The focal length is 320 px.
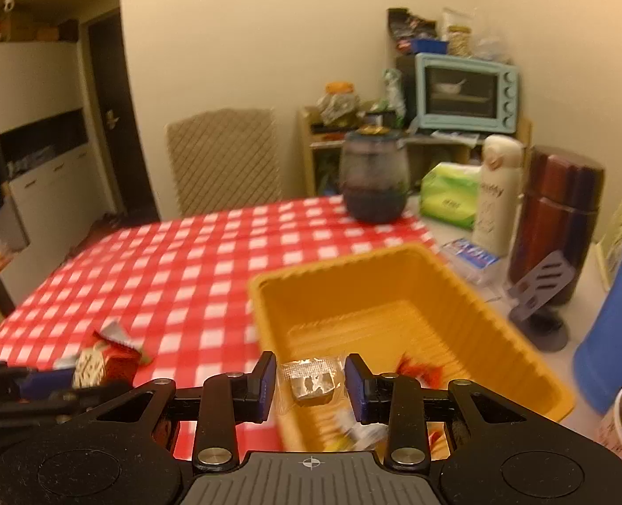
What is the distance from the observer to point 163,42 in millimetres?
1129

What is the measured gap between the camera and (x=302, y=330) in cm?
36.4

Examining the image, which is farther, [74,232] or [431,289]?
[74,232]

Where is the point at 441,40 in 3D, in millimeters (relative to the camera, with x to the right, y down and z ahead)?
(465, -781, 950)

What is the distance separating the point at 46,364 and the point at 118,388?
1.105ft

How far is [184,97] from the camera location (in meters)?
1.258

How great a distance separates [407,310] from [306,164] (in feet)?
2.858

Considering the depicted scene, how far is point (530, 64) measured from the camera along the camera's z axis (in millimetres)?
904

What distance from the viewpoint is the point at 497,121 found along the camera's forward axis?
1.098 metres

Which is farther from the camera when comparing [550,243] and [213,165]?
[213,165]

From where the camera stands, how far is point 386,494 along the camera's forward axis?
0.044 m

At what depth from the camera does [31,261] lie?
171.0 cm

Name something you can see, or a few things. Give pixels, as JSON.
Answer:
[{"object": "small clear-wrapped candy", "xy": [312, 380]}]

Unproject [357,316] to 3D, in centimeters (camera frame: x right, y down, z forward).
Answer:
(5.4, 7.5, 37.8)

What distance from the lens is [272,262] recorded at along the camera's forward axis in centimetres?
50.4

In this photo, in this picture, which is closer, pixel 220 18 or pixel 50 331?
pixel 50 331

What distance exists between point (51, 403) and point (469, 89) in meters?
1.400

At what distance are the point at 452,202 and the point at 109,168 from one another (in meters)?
3.247
